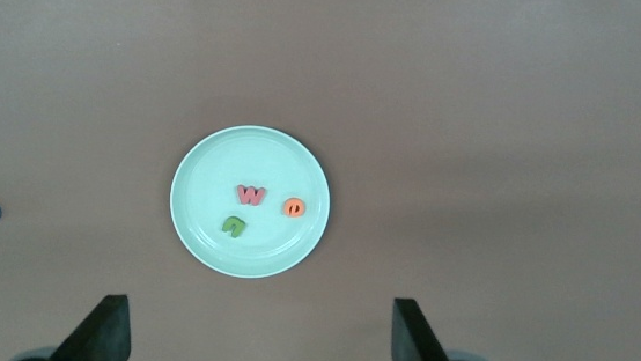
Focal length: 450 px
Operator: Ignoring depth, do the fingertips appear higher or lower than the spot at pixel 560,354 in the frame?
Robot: higher
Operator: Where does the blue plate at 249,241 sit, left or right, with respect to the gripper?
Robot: left
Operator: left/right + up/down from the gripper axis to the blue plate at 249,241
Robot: left by 1.8 inches; down by 4.5 inches
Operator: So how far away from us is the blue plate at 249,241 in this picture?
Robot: 23.2 inches
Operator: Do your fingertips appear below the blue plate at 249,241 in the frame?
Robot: yes
